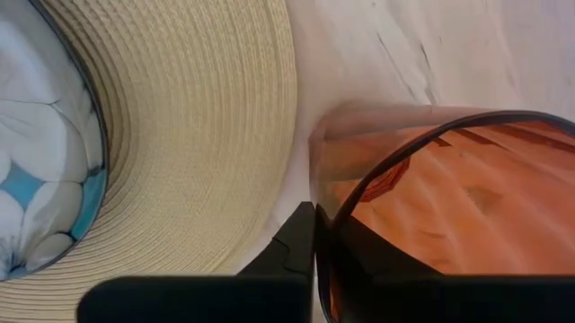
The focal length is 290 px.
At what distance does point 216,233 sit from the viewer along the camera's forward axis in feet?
0.698

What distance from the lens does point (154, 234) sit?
210 millimetres

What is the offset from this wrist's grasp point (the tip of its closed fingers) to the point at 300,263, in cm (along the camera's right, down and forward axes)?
(-0.8, 0.3, -4.8)

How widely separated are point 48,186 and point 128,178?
48 mm

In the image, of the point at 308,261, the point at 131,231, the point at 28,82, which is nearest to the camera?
the point at 308,261

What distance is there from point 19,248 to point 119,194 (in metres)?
0.078

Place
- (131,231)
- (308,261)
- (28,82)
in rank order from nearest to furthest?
(308,261), (28,82), (131,231)

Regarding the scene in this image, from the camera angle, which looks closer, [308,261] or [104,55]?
[308,261]

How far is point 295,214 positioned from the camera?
3.61 inches

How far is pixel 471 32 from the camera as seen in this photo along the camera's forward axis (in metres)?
0.170

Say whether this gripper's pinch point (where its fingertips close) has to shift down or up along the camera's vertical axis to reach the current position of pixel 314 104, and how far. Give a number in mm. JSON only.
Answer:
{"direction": "up", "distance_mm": 56}

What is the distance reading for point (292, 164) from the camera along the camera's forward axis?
196mm

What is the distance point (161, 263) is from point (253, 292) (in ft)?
0.713

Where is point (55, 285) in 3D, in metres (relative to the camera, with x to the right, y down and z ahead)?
(-0.176, 0.092, 0.217)

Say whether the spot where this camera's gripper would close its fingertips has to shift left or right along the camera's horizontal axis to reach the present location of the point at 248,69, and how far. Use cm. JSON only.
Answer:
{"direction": "left", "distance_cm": 3.4}

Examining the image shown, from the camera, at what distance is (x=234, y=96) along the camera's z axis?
0.582ft

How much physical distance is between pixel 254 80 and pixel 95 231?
149 mm

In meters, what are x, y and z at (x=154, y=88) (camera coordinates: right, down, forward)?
(-0.080, -0.045, 0.173)

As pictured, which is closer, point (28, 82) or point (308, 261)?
point (308, 261)

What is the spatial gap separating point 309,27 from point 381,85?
0.184ft

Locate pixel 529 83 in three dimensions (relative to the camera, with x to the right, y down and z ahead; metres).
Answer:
(0.152, -0.051, 0.182)

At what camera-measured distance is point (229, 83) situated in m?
0.175

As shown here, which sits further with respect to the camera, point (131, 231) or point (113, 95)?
point (131, 231)

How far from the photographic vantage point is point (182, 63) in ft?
0.555

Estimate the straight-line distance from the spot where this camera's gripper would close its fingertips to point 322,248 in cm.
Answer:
1.9

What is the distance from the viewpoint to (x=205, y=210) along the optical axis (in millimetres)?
205

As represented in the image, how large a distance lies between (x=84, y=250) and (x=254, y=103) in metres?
0.156
